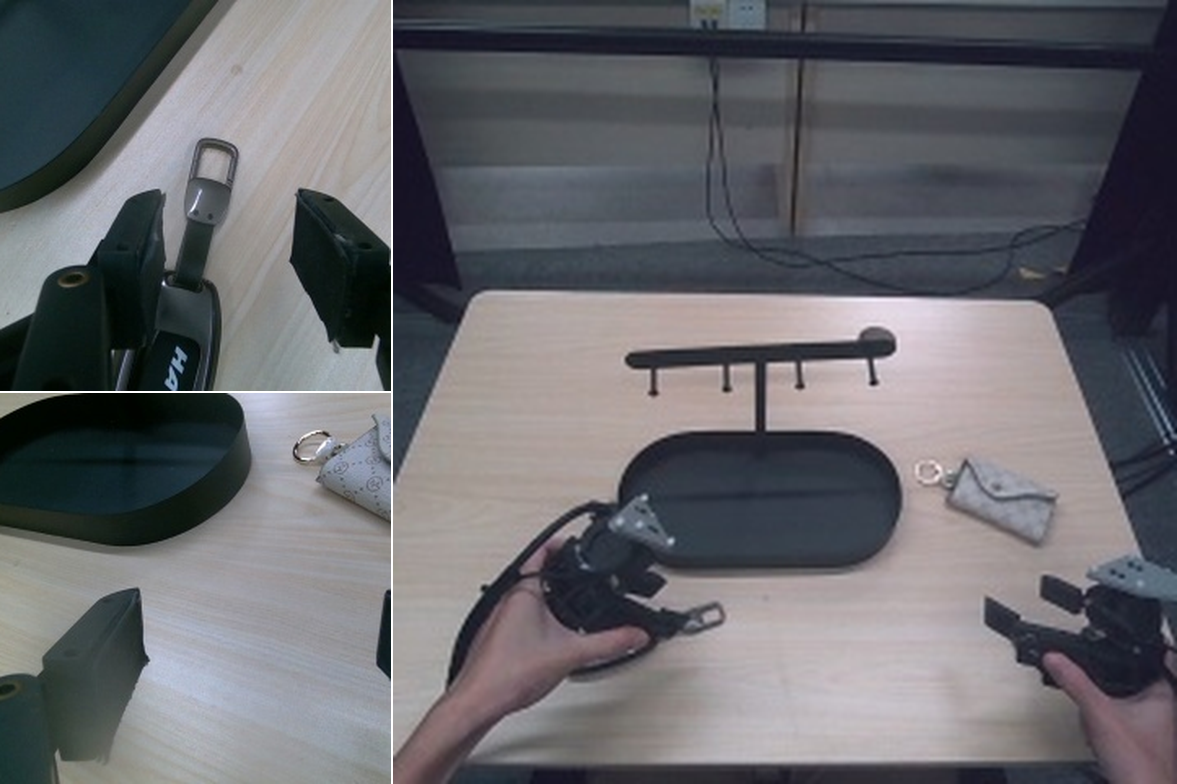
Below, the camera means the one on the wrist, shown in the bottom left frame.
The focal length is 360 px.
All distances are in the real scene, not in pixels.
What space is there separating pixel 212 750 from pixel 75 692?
100 millimetres

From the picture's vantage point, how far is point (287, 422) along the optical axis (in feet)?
0.916

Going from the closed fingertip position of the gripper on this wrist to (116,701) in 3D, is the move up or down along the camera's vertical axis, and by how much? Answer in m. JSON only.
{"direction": "down", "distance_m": 0.019}

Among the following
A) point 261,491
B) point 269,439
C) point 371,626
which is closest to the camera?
point 371,626

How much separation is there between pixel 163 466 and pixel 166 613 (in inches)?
5.59

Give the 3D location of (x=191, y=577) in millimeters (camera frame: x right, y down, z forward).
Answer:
(-2, -6, 213)

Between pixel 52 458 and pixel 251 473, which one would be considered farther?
pixel 52 458

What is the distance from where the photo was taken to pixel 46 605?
23.7cm

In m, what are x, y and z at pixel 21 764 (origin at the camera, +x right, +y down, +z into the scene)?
(-0.023, 0.024, 0.049)

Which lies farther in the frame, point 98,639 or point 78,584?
point 78,584

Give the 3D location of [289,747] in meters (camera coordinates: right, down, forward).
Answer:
(0.039, 0.065, 0.142)

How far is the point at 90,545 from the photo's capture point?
26.1cm

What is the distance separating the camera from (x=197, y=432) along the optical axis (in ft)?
0.997

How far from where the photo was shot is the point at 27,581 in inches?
10.17

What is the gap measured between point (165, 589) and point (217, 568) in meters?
0.034

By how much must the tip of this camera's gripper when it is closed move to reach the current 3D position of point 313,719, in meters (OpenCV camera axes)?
(0.030, 0.049, 0.034)

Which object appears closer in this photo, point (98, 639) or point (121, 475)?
point (98, 639)

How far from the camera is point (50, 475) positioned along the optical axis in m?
0.341

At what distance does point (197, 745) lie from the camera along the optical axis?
0.154m

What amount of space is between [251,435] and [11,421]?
0.264 metres

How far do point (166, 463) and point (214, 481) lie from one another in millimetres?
82

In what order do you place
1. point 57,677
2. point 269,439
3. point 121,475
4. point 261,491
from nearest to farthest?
point 57,677 < point 261,491 < point 269,439 < point 121,475

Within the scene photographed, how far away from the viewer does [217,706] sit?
16.2 centimetres

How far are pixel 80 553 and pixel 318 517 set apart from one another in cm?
16.4

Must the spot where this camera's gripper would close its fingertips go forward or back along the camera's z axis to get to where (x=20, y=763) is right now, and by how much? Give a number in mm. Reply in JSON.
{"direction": "back", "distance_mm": 61}

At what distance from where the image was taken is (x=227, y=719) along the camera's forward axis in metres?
0.157

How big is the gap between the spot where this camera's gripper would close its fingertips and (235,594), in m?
0.085
